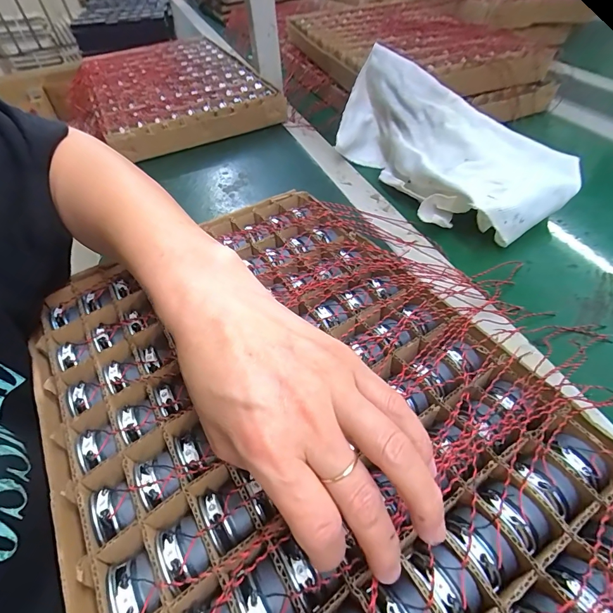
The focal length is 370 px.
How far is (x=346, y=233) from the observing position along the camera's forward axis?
1.143 feet

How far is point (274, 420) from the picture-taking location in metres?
0.15

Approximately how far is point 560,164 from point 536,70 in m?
0.22

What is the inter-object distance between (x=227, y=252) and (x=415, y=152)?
0.33m

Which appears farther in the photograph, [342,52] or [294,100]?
[294,100]

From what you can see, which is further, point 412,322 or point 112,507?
point 412,322

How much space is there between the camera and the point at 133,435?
0.23 m

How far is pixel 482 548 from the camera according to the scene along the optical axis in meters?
0.18

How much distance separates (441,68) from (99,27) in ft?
2.66

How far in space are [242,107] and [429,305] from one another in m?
0.48

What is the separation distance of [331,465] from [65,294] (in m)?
0.29

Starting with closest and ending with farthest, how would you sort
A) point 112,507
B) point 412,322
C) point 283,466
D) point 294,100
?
point 283,466 → point 112,507 → point 412,322 → point 294,100

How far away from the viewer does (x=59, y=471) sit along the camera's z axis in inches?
8.66

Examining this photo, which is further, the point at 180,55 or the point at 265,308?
the point at 180,55

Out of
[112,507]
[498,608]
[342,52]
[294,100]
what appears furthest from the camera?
[294,100]

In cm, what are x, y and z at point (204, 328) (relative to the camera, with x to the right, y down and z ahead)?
(-4.9, 1.1, 17.5)

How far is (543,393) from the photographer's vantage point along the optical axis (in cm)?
22.8

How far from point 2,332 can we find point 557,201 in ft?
1.60

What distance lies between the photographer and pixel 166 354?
0.878 ft

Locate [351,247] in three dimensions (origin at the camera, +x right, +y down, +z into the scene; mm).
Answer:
(41, -53, 333)

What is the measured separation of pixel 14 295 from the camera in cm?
24.2

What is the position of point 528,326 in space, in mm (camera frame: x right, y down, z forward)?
(188, 17, 311)

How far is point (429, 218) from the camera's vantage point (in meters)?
0.38
